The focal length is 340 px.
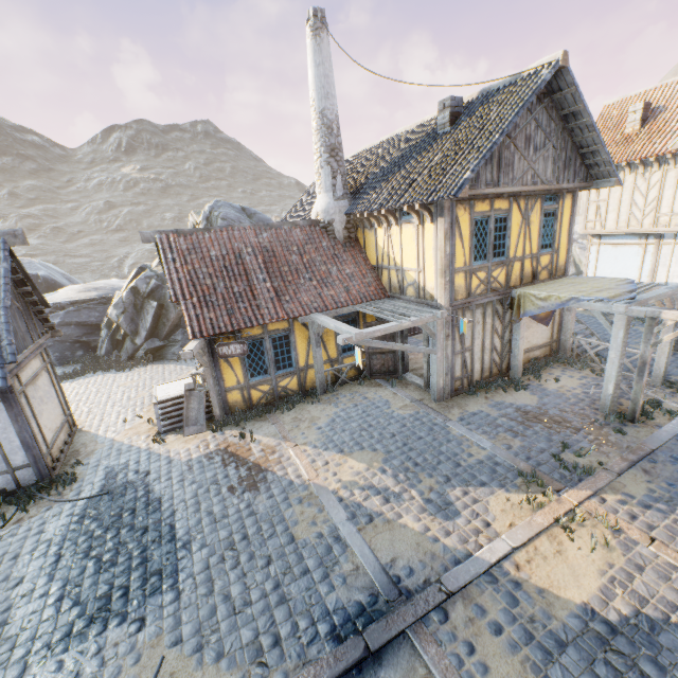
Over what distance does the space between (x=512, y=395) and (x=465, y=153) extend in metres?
7.08

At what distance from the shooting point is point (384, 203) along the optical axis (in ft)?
33.4

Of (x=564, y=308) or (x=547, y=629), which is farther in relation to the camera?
(x=564, y=308)

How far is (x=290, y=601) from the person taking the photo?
5277 millimetres

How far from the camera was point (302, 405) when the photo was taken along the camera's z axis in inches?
441

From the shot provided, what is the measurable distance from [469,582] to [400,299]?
26.1 feet

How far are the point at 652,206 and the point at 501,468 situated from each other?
14.5 meters

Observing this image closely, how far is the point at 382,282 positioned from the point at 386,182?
3.29 m

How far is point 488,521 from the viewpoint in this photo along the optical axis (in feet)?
20.7

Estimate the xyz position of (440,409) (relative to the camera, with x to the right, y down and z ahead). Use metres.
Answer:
(3.03, 2.11, 10.14)

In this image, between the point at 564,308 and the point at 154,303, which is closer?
the point at 564,308

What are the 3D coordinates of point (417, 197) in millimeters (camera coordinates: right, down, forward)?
(2068, -3706, 8883)

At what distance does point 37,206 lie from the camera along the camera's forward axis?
62781 mm

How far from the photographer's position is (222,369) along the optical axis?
10266 millimetres

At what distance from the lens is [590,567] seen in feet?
17.5

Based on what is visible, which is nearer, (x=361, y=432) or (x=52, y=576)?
(x=52, y=576)

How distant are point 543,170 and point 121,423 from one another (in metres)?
15.3

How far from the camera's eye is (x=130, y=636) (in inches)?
198

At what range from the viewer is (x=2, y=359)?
7.19 m

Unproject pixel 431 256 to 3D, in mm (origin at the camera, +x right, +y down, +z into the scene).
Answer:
(2647, -2344, 9680)

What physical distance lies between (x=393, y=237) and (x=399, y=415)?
565cm

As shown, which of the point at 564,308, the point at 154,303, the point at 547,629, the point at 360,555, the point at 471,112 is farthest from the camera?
the point at 154,303

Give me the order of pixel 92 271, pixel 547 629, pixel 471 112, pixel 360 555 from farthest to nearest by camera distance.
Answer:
pixel 92 271 → pixel 471 112 → pixel 360 555 → pixel 547 629
